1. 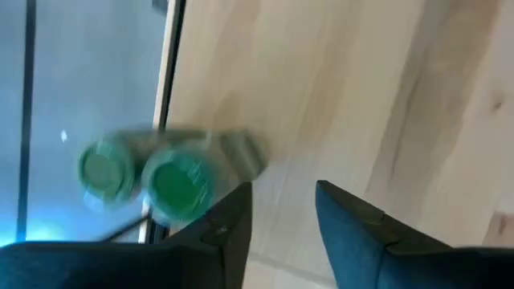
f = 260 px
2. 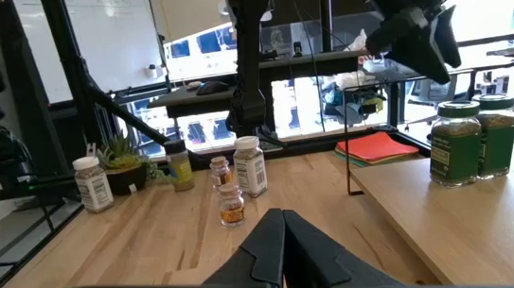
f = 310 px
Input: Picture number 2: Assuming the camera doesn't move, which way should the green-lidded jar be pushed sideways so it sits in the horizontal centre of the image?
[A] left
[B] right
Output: [A] left
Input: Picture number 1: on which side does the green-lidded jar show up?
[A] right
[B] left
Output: [B] left
